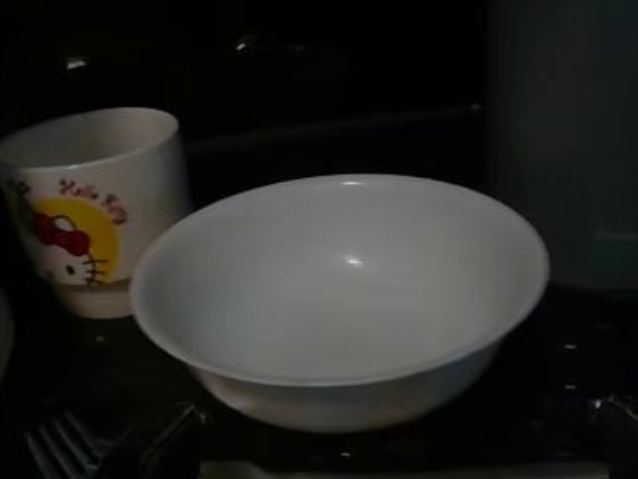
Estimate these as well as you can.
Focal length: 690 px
The surface at (560, 446) is at a depth of 234 millimetres.
From the viewpoint of this photo, the surface at (334, 278) is 310 millimetres away.
The camera depth at the surface at (568, 154) is 289 millimetres.
The estimated distance from the surface at (560, 446) to the surface at (334, 278) is 123 millimetres.
The estimated distance from the surface at (568, 154) to the surface at (131, 417) is 210 millimetres.
Seen from the camera, the surface at (131, 417) lies at a depth of 266 millimetres.
The distance from the camera to the surface at (74, 267) is 312 millimetres.
Looking through the camera, the surface at (30, 188) is about 295 millimetres away.
